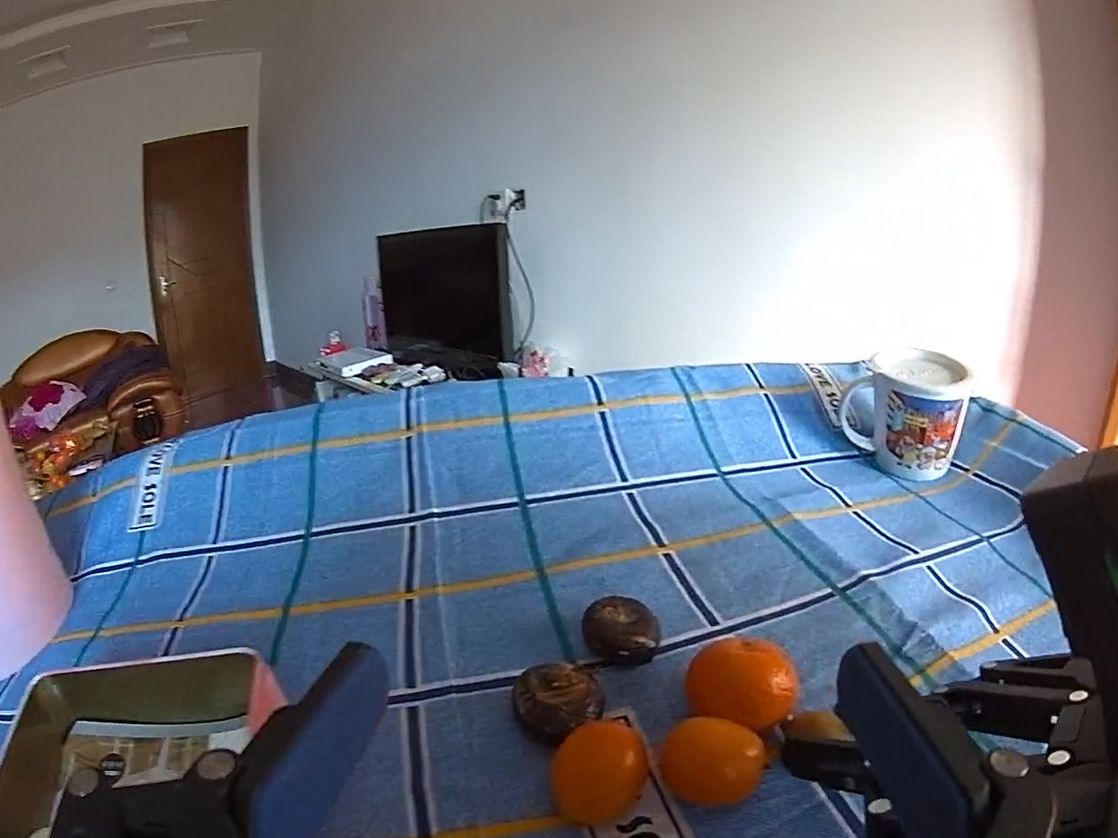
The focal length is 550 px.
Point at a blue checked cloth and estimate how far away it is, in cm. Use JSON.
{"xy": [448, 527], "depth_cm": 35.8}
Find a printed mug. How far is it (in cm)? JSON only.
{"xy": [921, 390], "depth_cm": 38.3}
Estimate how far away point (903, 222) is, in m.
0.94
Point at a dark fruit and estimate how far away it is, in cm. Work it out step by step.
Position in the image: (618, 628)
Opposite edges: (582, 623), (660, 636)
Apparent size = sqrt((660 - 582)^2 + (636 - 623)^2) = 79 px
Physical size: about 3.7 cm
Distance from the camera = focal length * physical size / apparent size = 550 * 3.7 / 79 = 25.8 cm
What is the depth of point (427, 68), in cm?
160.8
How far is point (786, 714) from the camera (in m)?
0.20
